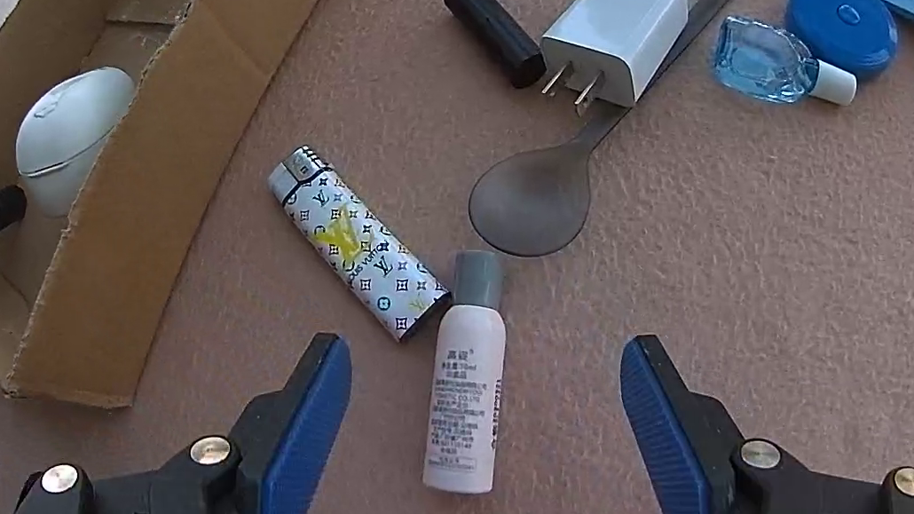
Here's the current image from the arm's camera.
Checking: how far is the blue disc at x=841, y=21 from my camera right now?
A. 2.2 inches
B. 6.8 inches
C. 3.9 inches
B
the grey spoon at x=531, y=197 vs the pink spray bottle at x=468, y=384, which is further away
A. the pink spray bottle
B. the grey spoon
B
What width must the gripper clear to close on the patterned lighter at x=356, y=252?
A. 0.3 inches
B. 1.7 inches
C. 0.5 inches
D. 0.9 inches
D
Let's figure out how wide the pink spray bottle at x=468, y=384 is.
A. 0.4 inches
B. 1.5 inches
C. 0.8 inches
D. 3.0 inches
C
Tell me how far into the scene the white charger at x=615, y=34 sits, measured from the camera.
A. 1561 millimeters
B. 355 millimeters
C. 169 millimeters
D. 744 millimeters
C
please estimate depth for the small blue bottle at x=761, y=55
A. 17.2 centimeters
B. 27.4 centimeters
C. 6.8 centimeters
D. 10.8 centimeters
A
